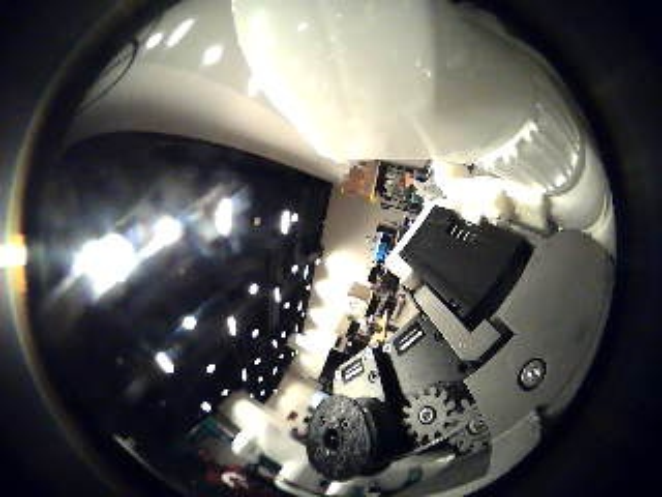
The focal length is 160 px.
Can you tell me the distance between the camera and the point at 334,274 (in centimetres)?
557.0

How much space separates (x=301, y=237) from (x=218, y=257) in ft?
8.573

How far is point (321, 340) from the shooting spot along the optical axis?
18.213ft

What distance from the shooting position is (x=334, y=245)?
5616mm

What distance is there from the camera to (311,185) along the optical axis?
4.700 m

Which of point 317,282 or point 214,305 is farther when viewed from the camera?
point 317,282

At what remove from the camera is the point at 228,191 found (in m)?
2.575

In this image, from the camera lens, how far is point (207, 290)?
2574 mm

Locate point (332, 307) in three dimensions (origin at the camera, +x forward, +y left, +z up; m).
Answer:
(5.535, -0.079, -2.281)

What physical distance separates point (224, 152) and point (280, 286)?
381.5cm

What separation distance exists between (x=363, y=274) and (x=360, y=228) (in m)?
1.524

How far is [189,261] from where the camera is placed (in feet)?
7.103

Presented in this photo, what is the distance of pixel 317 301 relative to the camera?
19.117 feet

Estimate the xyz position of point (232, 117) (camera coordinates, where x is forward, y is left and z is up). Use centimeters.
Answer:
(115.7, 102.7, 136.2)

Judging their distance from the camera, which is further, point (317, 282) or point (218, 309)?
point (317, 282)

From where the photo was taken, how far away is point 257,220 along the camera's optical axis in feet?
10.825

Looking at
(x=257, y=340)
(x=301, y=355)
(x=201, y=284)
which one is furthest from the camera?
(x=301, y=355)

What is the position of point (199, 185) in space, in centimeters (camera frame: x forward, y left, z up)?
(204.7, 221.5, 102.8)

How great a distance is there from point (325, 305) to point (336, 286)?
86.6 centimetres

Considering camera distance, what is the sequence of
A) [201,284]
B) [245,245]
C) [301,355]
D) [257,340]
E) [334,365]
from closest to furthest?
[334,365] < [201,284] < [245,245] < [257,340] < [301,355]

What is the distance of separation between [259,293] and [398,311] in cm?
378.9

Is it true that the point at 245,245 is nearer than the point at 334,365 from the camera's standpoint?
No

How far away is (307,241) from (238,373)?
4884 millimetres
